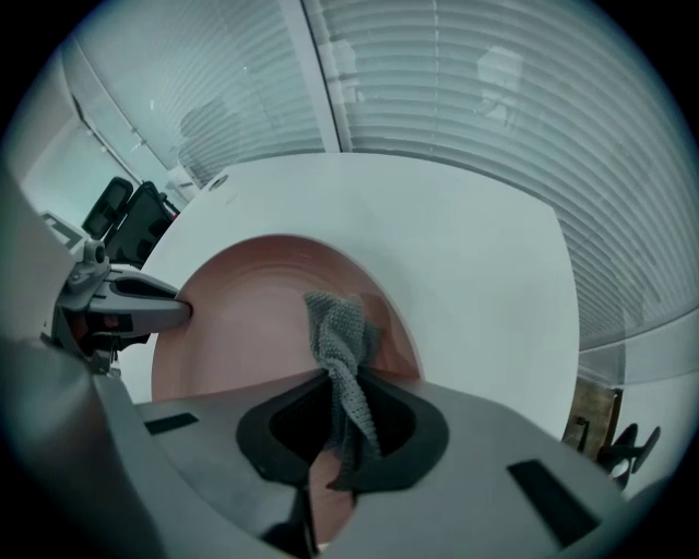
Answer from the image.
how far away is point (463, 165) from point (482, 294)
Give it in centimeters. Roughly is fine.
22

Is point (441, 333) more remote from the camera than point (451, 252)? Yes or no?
no

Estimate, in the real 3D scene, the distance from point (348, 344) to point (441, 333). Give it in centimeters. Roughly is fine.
7

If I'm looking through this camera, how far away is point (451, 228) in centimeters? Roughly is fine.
15

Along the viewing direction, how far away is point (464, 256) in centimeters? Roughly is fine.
13

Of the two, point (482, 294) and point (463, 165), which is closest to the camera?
point (482, 294)

